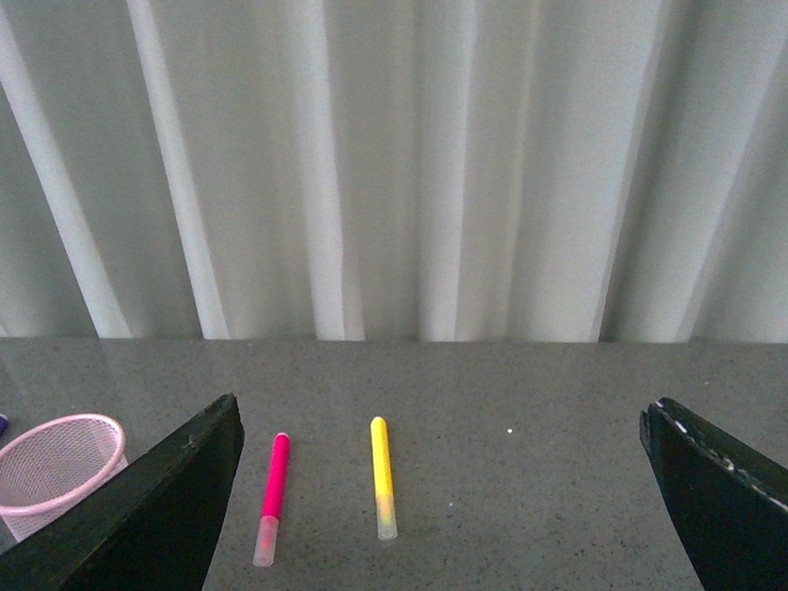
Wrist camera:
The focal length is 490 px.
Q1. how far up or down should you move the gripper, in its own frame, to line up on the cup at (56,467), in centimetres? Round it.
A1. Go 24 centimetres down.

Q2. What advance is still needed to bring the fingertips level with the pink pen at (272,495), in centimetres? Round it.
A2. About 20 centimetres.

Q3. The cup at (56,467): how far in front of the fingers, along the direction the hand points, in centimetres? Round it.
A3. Around 19 centimetres forward.

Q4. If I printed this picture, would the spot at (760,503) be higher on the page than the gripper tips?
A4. No.

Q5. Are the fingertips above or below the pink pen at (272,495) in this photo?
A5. In the photo, the fingertips are above the pink pen at (272,495).

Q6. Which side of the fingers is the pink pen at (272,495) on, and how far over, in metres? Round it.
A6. That's 0.11 metres left.

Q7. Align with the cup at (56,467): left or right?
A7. That's left.

